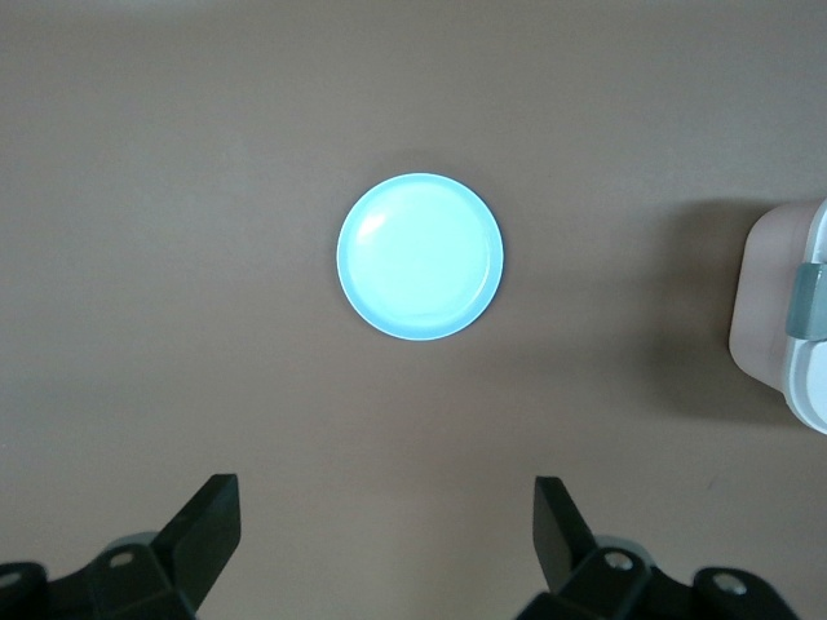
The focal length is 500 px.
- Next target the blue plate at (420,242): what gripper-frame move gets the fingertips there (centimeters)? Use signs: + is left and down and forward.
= (-1.3, -11.0, 41.9)
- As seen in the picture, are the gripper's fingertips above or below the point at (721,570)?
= above
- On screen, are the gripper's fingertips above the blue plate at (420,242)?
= no
